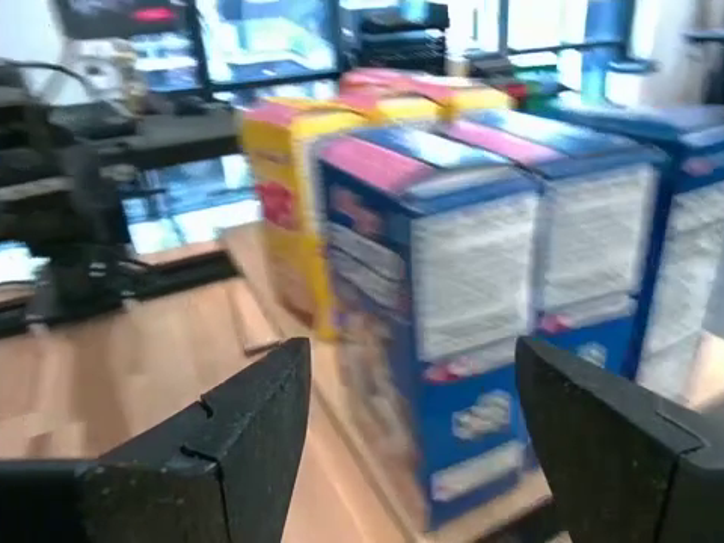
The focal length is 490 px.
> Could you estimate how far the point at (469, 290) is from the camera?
12.7 centimeters
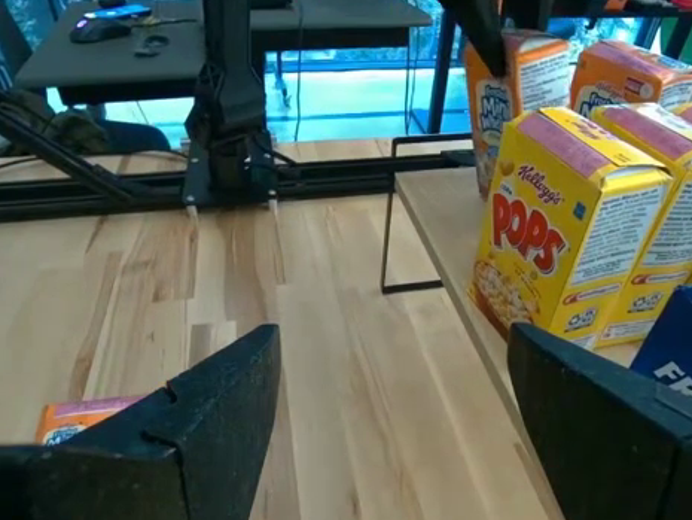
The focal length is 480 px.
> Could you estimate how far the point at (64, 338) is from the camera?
47.5 centimeters
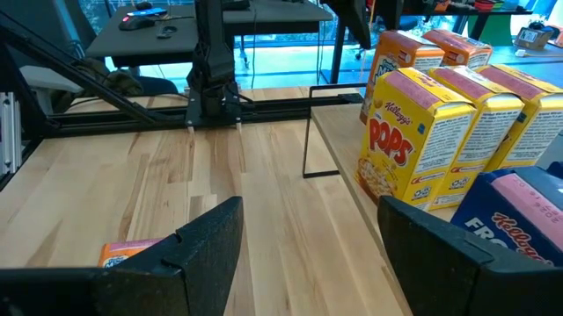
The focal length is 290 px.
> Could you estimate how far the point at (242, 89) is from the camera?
80.1 centimeters
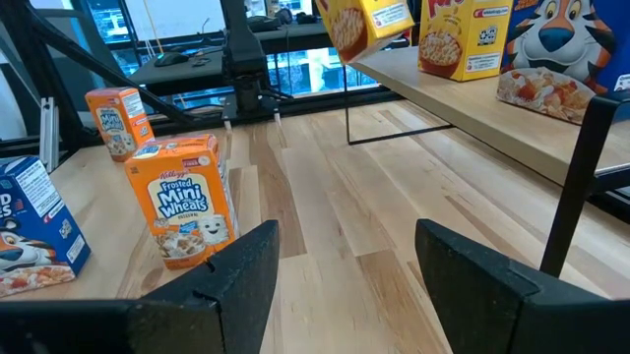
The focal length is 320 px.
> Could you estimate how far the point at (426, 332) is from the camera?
23.9 centimeters
